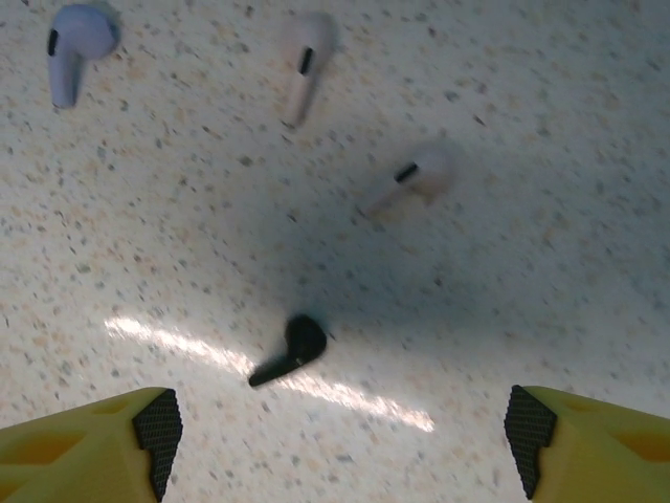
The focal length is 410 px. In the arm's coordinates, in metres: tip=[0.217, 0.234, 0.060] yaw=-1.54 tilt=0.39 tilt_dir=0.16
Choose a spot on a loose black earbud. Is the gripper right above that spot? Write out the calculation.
Loose black earbud: at (295, 350)
Spot straight below the gripper: (349, 345)
Offset right in the image ~ -0.017 m
Offset up in the image ~ 0.001 m
Image right, in the arm's axes = (cos(yaw), sin(yaw)) = (cos(-1.54), sin(-1.54)) = (0.031, -1.000)
Image up, in the arm's axes = (-sin(yaw), cos(yaw)) = (1.000, 0.031)
Move = offset right * image right + offset up * image up = -0.017 * (0.031, -1.000) + 0.001 * (1.000, 0.031) = (0.000, 0.017) m
Goal = tip + move = (0.217, 0.234) + (0.000, 0.017) = (0.217, 0.251) m
Length of the move = sqrt(0.000**2 + 0.017**2) = 0.017 m
Lined up (within 0.02 m)? 0.017 < 0.02, so yes
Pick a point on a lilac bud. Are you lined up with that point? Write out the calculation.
Lilac bud: at (74, 42)
Spot straight below the gripper: (349, 345)
Offset right in the image ~ -0.085 m
Offset up in the image ~ 0.100 m
Image right, in the arm's axes = (cos(yaw), sin(yaw)) = (cos(-1.54), sin(-1.54)) = (0.031, -1.000)
Image up, in the arm's axes = (-sin(yaw), cos(yaw)) = (1.000, 0.031)
Move = offset right * image right + offset up * image up = -0.085 * (0.031, -1.000) + 0.100 * (1.000, 0.031) = (0.097, 0.088) m
Goal = tip + move = (0.217, 0.234) + (0.097, 0.088) = (0.314, 0.322) m
Length of the move = sqrt(0.097**2 + 0.088**2) = 0.131 m
Lined up (within 0.02 m)? 0.131 >= 0.02, so no
